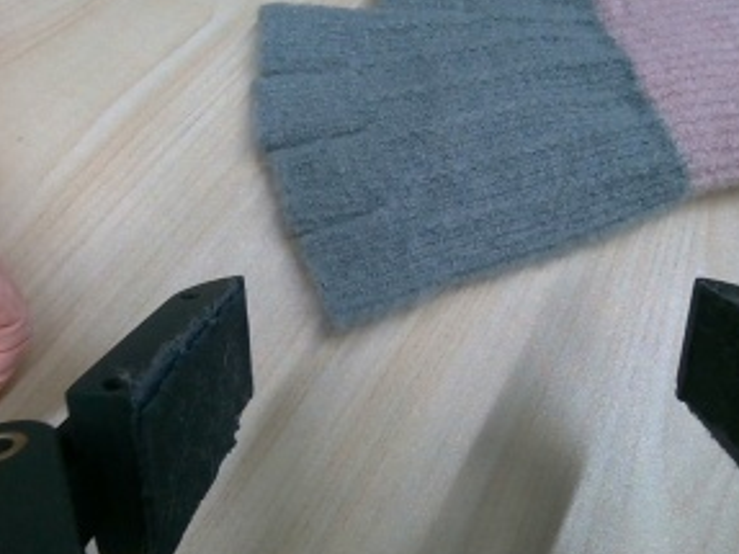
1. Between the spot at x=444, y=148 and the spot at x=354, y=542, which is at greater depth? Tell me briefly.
The spot at x=444, y=148, I'd say.
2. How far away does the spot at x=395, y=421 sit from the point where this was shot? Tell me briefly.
Approximately 11.6 cm.
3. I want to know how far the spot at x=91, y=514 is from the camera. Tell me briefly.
About 6.5 cm.
